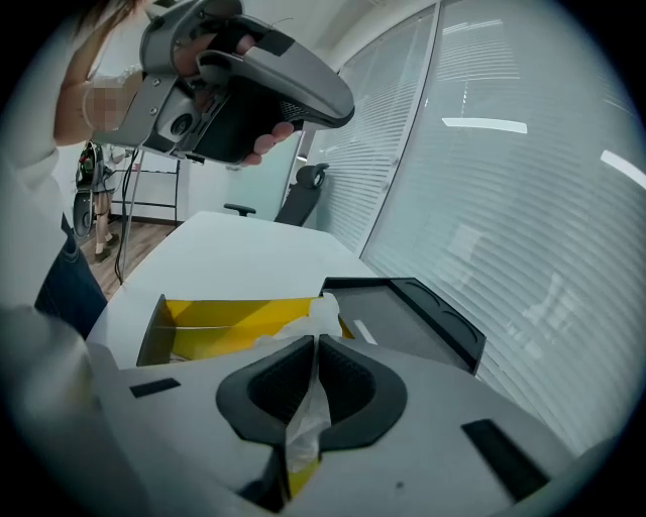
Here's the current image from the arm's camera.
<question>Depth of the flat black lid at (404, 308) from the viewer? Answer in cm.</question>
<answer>22.4 centimetres</answer>
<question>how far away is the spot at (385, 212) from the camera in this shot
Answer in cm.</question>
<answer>49.1 centimetres</answer>
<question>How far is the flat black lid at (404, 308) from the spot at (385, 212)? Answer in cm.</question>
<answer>36.7 centimetres</answer>
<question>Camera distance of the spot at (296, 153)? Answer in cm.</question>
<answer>182.4 centimetres</answer>
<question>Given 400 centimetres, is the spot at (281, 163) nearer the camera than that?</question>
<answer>Yes</answer>
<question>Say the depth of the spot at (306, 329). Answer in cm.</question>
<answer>11.7 centimetres</answer>
